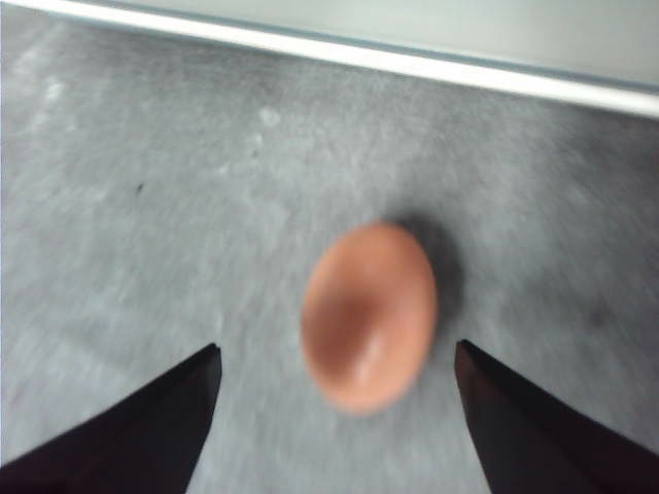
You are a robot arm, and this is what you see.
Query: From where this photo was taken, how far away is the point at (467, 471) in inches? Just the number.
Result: 6.1
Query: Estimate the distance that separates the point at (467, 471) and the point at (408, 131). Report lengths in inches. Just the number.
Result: 4.9
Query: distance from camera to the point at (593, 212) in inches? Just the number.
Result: 6.2
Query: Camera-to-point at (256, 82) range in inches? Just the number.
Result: 8.1
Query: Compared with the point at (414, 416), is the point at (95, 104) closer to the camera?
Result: No
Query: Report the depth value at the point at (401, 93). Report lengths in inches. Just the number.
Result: 7.3
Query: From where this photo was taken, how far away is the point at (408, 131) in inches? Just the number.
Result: 7.1
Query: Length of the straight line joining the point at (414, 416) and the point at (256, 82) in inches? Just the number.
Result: 6.0
